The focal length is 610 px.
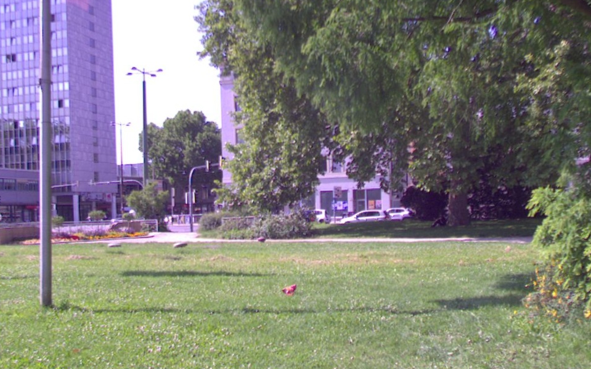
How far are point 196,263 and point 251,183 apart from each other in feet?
65.4

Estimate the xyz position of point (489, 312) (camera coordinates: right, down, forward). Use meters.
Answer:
(2.24, 1.43, 7.04)

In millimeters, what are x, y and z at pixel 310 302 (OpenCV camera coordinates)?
(214, 1580, 8422)

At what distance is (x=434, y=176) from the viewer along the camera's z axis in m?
25.9

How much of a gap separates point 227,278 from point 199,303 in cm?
248

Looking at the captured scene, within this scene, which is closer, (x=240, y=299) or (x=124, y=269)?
(x=240, y=299)

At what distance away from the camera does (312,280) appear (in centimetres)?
1046

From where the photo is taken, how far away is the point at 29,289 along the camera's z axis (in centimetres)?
1058

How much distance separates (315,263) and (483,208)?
30916 mm

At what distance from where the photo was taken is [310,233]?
105 feet

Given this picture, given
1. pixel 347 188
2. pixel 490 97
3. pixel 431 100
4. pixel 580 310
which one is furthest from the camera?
pixel 347 188

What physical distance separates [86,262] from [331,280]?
701 centimetres

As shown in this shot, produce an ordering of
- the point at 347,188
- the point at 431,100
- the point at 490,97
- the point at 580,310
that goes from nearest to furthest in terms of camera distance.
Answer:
the point at 580,310, the point at 490,97, the point at 431,100, the point at 347,188

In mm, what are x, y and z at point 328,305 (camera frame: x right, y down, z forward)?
(441, 1545, 8027)

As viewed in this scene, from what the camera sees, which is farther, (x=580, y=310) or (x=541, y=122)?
(x=541, y=122)

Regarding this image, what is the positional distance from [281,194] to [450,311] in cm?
2821

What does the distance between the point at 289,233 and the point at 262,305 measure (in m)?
21.9

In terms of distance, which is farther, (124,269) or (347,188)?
(347,188)

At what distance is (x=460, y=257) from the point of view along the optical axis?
1463 centimetres

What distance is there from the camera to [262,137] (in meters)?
32.9

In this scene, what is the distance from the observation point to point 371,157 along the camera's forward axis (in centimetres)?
3425

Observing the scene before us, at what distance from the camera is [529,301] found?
7.52 m

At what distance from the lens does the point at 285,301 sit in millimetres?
8419
